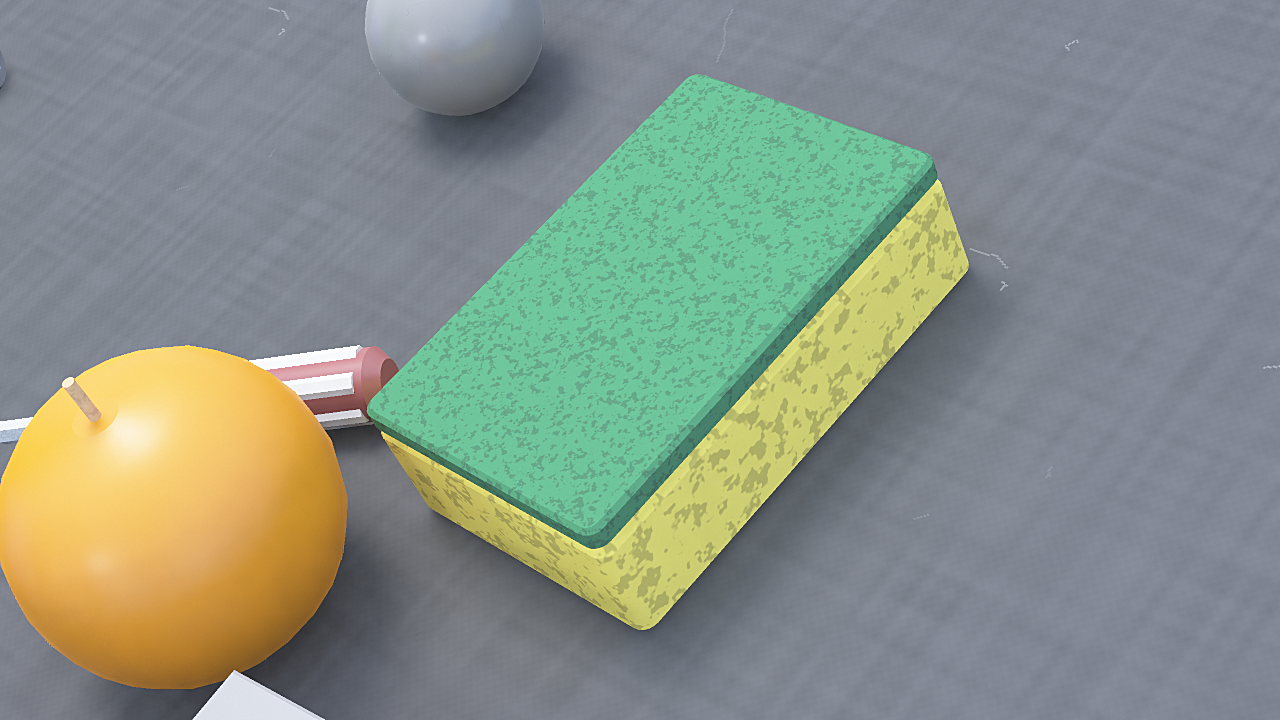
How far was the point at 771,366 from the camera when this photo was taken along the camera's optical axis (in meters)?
0.429

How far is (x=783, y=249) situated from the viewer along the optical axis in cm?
43.9

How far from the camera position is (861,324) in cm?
44.3

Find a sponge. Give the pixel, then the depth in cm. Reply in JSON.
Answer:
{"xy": [673, 342], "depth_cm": 43.2}

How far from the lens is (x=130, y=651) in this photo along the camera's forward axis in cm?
42.6

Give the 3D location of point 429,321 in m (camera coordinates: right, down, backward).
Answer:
(-0.047, -0.009, -0.511)

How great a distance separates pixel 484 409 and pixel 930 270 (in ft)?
0.305

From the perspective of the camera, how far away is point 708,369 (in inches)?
16.71

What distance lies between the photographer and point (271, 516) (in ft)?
1.397

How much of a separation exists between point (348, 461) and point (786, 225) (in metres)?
0.113

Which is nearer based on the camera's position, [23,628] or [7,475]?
[7,475]

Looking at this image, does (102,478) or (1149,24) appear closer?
(102,478)

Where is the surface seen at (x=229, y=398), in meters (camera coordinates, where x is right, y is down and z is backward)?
(-0.078, 0.007, -0.431)

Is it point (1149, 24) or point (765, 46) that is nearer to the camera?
point (1149, 24)

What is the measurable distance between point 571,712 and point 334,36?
24.1 cm

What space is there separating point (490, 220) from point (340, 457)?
71 millimetres

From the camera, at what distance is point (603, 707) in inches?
16.65

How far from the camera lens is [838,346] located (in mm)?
440
